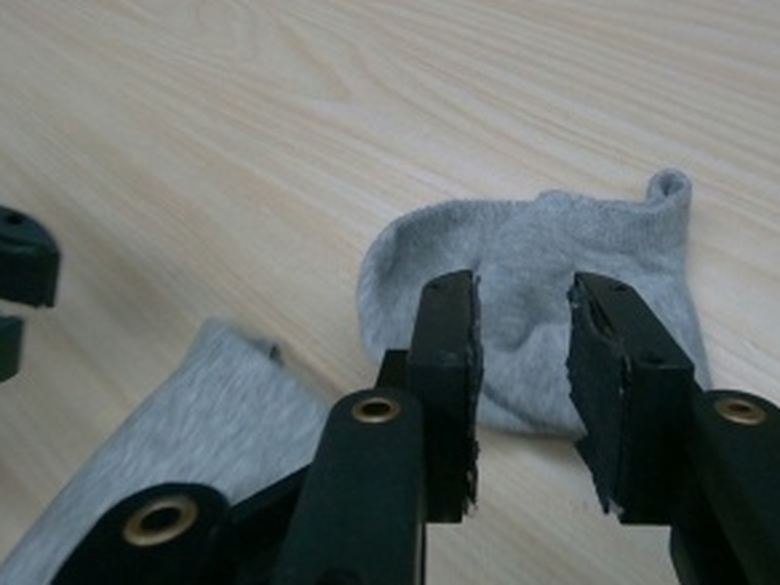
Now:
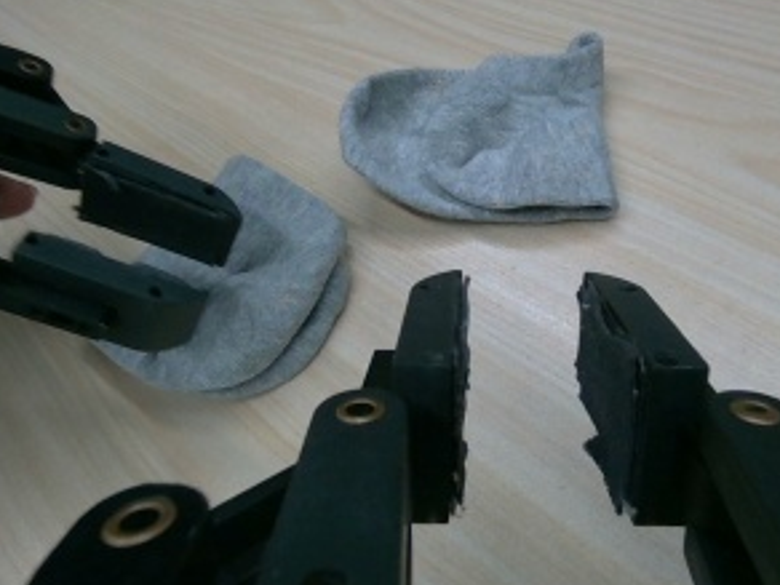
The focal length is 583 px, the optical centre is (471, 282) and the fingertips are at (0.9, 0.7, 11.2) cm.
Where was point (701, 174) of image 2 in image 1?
out of view
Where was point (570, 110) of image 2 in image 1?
[651, 278]
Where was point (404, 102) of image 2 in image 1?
[436, 245]
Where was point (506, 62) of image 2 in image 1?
[569, 205]
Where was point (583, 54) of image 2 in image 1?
[670, 207]
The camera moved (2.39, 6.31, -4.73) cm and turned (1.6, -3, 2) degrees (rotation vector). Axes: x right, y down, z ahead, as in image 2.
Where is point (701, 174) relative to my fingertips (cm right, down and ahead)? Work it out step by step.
In image 1: out of view, so can't triangulate
Depth by eye ≈ 19.8 cm
Right of the camera = (x - centre x) · depth / focal length = (701 - 471) · 19.8 / 583 = 7.8 cm
Down from the camera = (y - centre y) · depth / focal length = (174 - 282) · 19.8 / 583 = -3.7 cm
From the fingertips = (right, down, depth) - fingertips = (7.8, -3.7, 19.8) - (0.9, 0.7, 11.2) = (6.9, -4.4, 8.6) cm
Is that point where the fingertips would close? no
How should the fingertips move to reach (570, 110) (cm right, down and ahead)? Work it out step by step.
In image 1: (651, 278)
Lens distortion: small
Corrected for the turn = (651, 278) rotated by (-1.6, 3, -2) degrees = (685, 287)
Parallax in y = 287 - 110 = 177 px
Pixels from centre = 287 - 282 = 5 px
Depth = (focal length · move down - pixels from centre · move ahead) / parallax = (583 · 6.31 - 5 · (-4.73)) / 177 = (3678.73 - (-23.65)) / 177 = 3702.38 / 177 = 20.9 cm
Right of the camera = (x - centre x) · depth / focal length = (570 - 471) · 20.9 / 583 = 3.5 cm
Down from the camera = (y - centre y) · depth / focal length = (110 - 282) · 20.9 / 583 = -6.2 cm
From the fingertips = (right, down, depth) - fingertips = (3.5, -6.2, 20.9) - (0.9, 0.7, 11.2) = (2.6, -6.9, 9.7) cm
Is that point where the fingertips would close? no
